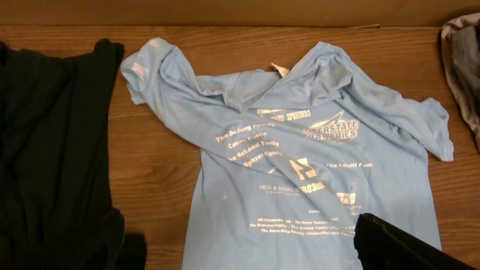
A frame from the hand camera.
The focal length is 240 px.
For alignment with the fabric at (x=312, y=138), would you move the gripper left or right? right
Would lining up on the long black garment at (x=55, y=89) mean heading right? no
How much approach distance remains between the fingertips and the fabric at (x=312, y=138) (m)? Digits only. 0.319
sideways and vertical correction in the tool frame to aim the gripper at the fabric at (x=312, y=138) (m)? right 0.128, down 0.124
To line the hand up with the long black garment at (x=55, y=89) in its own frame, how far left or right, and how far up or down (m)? left 0.295, down 0.031
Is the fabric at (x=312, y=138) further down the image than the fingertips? no
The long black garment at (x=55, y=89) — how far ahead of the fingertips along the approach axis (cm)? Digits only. 30.6
